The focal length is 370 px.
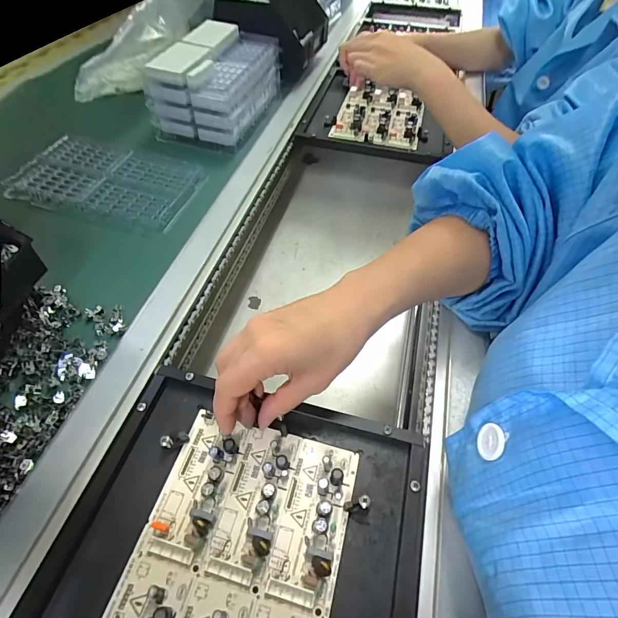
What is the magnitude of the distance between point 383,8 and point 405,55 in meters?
0.695

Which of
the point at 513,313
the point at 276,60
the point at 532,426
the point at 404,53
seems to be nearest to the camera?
the point at 532,426

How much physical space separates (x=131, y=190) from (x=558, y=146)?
0.444m

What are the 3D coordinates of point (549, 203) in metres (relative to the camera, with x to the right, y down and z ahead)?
(0.184, -0.081, 0.284)

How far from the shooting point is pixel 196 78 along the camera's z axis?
471mm

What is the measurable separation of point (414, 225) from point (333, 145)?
24.7 centimetres

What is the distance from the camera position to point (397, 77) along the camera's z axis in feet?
1.646

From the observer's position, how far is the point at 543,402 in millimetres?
187

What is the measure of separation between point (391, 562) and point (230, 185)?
432 millimetres

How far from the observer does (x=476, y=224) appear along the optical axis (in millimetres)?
310

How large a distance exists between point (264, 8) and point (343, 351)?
59.3 cm

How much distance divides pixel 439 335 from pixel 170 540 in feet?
0.921

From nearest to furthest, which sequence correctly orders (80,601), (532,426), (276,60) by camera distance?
(532,426) → (80,601) → (276,60)

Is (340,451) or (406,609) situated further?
(340,451)

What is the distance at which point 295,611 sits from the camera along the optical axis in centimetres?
23.6

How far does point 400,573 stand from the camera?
0.250 m

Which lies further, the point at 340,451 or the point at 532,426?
the point at 340,451

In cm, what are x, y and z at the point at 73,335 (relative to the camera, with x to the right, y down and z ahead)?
(-21.8, 2.4, 34.3)

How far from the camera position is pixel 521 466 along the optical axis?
0.597 ft

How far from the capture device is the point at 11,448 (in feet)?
0.922

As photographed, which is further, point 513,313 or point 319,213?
point 319,213

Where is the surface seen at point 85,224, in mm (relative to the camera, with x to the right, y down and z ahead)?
(-262, -99, 434)

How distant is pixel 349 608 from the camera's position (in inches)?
9.36
